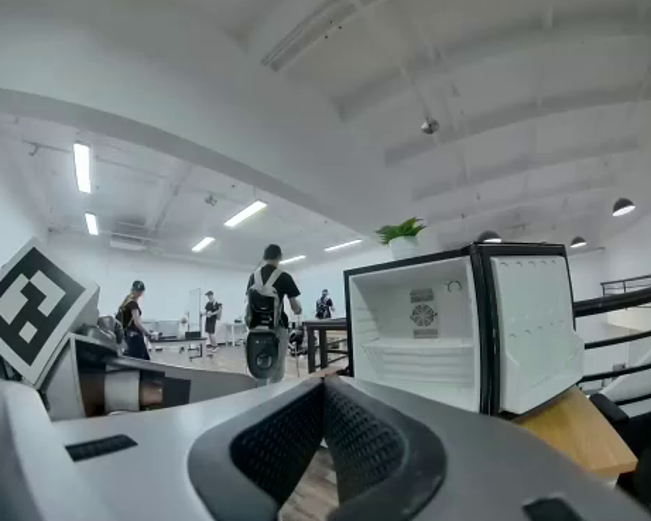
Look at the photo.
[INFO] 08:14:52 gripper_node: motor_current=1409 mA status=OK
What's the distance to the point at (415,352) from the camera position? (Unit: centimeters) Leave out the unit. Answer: 71
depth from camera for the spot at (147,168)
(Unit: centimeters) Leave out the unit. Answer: 268
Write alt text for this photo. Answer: A wide-angle view past a gripper of a bright white room with people standing around and a small open fridge on the right.
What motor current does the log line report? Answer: 1409 mA
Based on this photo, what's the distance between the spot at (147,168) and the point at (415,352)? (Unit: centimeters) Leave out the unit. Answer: 416
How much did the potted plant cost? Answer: I can't tell the plant's price from a photo.
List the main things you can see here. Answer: Gripper, open mini fridge, potted plant, people, tables, ceiling lights, black and white marker
